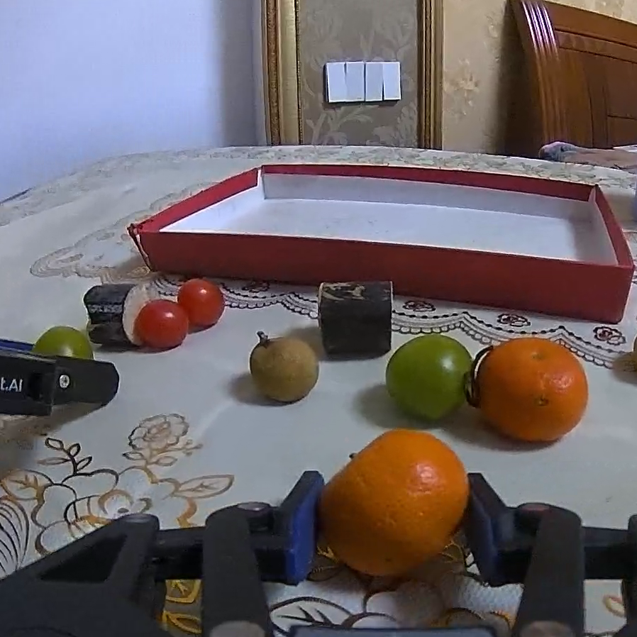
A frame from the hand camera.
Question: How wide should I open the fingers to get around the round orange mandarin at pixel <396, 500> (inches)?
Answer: About 1.5 inches.

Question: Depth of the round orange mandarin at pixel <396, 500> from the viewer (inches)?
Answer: About 4.5 inches.

